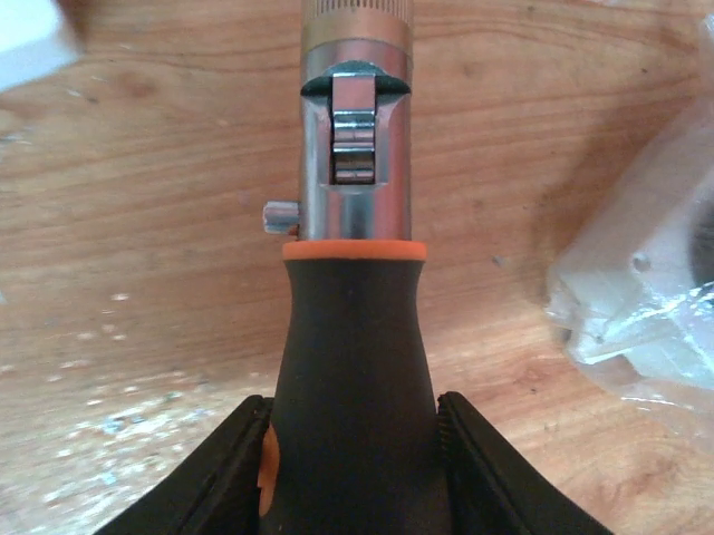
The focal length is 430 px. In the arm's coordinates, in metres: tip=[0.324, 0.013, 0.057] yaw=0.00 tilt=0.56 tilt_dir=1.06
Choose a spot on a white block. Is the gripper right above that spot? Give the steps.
White block: pixel (38, 39)
Going straight down, the gripper lands at: (357, 414)
Gap right in the image ≈ -0.072 m
Gap up in the image ≈ 0.088 m
Image right, in the arm's axes = (cos(yaw), sin(yaw)) = (cos(0.00), sin(0.00)) = (1.000, 0.000)
Image up, in the arm's axes = (-sin(yaw), cos(yaw)) = (0.000, 1.000)
Move = gap right * image right + gap up * image up = -0.072 * (1.000, 0.000) + 0.088 * (0.000, 1.000) = (-0.072, 0.088) m
Goal = tip + move = (0.324, 0.013) + (-0.072, 0.088) = (0.252, 0.101) m
Length of the move = sqrt((-0.072)^2 + 0.088^2) = 0.114 m
Lined up (within 0.02 m)? 0.114 >= 0.02, so no
